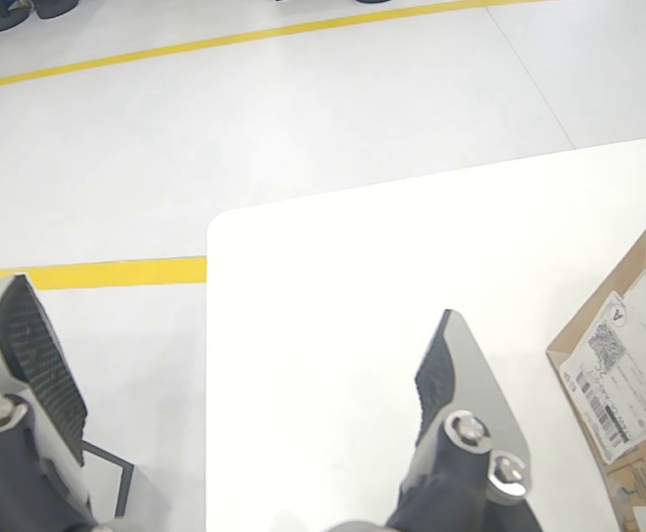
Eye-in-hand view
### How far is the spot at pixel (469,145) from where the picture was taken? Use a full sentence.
The range from the camera to the spot at pixel (469,145) is 1.49 meters.

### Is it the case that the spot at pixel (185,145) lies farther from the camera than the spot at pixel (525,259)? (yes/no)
Yes

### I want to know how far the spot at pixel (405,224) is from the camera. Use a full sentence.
From the viewpoint of this photo, the spot at pixel (405,224) is 0.47 meters away.

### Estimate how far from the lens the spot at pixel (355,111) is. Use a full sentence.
The camera is separated from the spot at pixel (355,111) by 1.65 meters.

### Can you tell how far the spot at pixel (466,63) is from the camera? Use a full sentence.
From the viewpoint of this photo, the spot at pixel (466,63) is 1.79 meters away.

